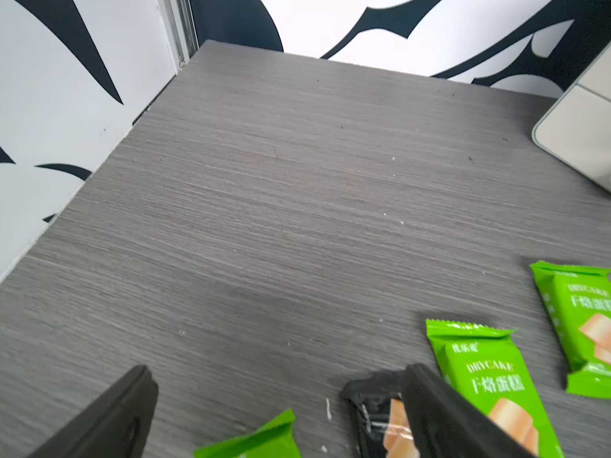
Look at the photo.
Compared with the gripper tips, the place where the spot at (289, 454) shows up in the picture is lower.
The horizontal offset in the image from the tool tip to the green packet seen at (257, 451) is 0.7cm to the left.
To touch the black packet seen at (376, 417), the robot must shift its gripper 5.6cm to the right, 5.7cm down and 2.2cm forward.
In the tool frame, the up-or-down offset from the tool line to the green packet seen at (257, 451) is 7.3cm down.
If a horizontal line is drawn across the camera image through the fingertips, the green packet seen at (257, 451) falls below it.
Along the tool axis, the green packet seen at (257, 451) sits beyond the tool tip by 1.5cm.
